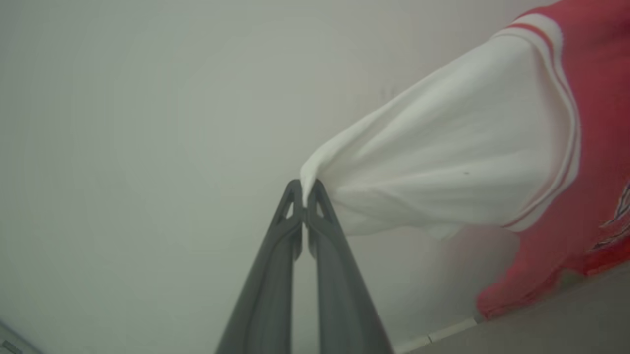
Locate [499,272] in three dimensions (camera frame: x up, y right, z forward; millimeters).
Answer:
(-154, 279, 347)

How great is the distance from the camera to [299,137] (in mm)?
288

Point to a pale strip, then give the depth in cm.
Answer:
(442,331), 36.6 cm

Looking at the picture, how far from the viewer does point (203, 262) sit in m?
0.359

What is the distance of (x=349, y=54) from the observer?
0.256m

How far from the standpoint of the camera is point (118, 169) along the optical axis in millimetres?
311

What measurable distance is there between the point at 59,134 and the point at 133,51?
161 mm

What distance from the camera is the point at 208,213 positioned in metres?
0.328

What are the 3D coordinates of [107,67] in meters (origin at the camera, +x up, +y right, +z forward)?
(0.120, -0.241, 0.268)

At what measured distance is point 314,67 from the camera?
0.859 feet

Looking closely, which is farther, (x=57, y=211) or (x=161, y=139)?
(x=57, y=211)

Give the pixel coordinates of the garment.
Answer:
(595, 147)

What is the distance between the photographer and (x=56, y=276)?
38.3cm

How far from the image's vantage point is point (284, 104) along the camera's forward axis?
0.906 ft

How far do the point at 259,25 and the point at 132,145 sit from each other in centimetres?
21.8

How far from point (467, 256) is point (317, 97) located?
12.09 inches

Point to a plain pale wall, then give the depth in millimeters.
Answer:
(147, 123), 289 millimeters

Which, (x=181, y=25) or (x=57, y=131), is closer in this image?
(x=181, y=25)

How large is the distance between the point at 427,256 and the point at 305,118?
0.852 feet
